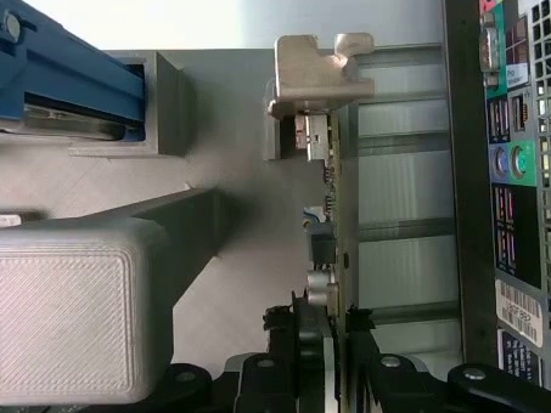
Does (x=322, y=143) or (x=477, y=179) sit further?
(x=477, y=179)

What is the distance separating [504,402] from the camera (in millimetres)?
90

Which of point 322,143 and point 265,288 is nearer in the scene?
point 322,143

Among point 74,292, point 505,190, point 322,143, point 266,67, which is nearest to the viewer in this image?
point 74,292

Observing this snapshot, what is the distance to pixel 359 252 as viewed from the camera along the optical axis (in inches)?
8.70

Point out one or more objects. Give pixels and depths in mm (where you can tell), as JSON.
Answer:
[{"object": "gpu", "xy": [332, 205]}, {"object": "silver metal end bracket", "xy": [320, 81], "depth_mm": 121}]

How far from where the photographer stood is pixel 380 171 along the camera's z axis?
0.715 ft

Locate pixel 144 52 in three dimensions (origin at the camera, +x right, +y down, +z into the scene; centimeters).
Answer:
(-4.7, -5.6, 17.3)

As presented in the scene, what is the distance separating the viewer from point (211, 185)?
0.22 metres

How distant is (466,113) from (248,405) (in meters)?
0.16

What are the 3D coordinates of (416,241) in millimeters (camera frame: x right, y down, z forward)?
(66, 16, 220)

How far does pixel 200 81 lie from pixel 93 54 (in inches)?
3.31

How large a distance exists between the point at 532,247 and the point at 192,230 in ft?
0.40

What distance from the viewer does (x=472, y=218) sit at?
20.1 centimetres

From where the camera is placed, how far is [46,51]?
0.345ft

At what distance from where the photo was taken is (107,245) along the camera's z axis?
0.08 metres

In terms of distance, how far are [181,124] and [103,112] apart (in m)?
0.06

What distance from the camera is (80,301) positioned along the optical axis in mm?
77
